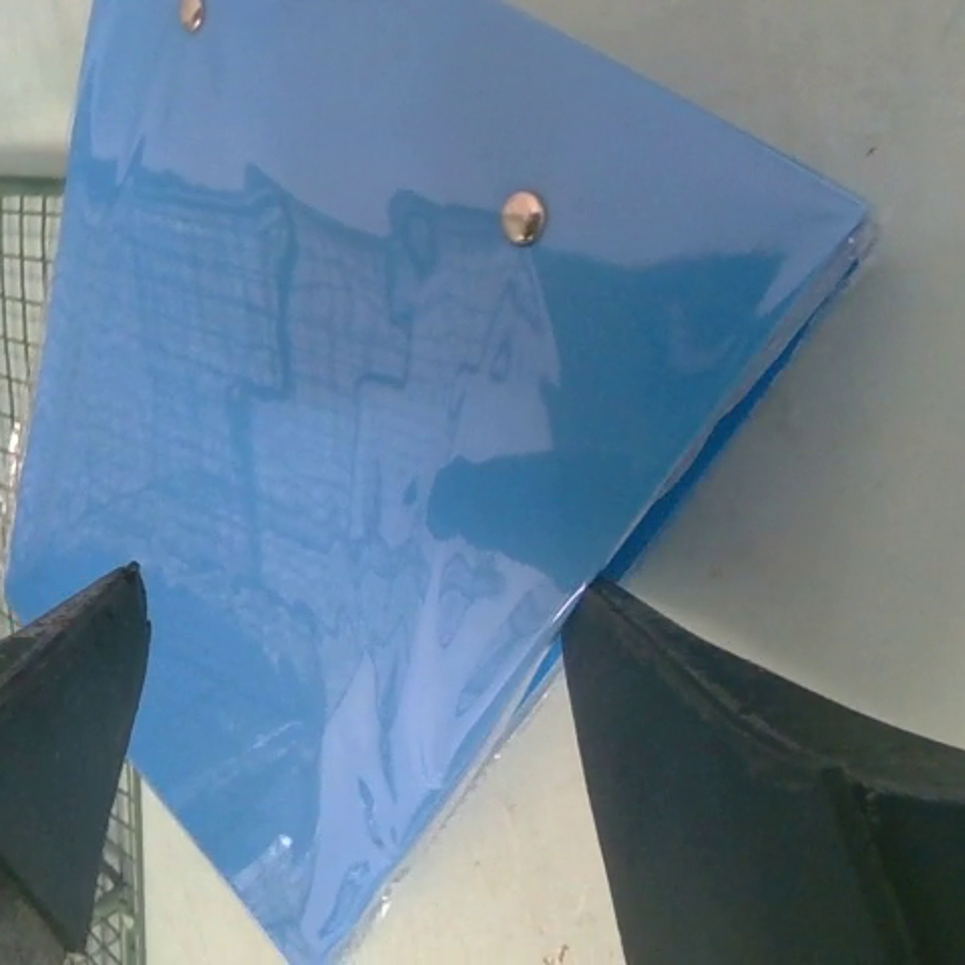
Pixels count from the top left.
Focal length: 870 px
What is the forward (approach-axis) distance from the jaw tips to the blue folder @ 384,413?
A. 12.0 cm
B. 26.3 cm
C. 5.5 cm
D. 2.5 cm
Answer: D. 2.5 cm
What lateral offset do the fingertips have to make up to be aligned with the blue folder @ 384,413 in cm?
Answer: right: 0.5 cm
